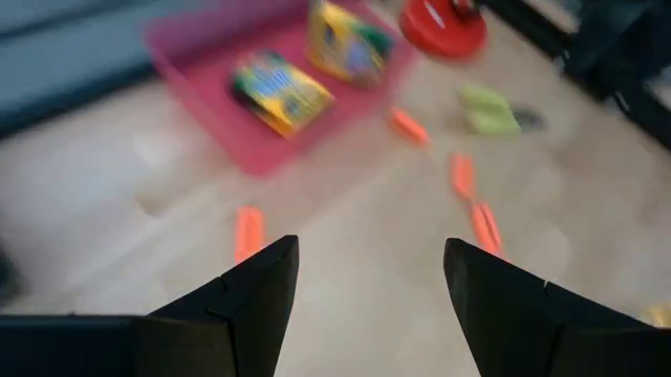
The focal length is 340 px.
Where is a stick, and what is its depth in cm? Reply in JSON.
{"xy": [250, 230], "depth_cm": 32.5}
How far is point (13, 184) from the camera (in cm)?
30.1
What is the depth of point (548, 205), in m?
0.44
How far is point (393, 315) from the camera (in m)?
0.33
